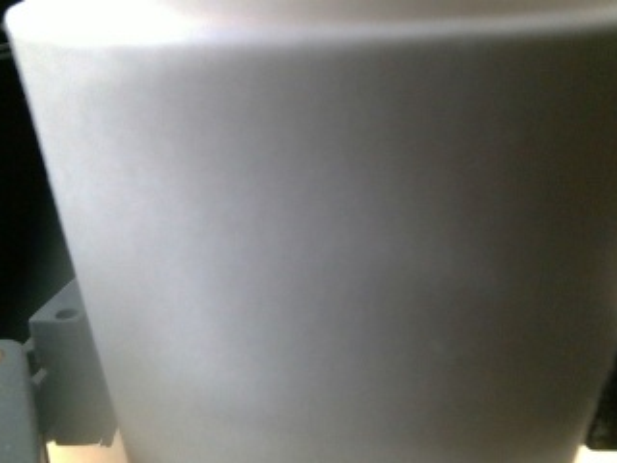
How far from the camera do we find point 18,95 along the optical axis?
1112 millimetres

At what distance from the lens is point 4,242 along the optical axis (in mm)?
1085

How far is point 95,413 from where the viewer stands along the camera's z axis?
0.073 metres

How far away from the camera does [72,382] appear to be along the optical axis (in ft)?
0.226

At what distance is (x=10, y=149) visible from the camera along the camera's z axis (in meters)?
1.098

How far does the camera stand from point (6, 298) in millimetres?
1087

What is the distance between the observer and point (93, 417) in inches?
2.86

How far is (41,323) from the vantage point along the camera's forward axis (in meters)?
0.065
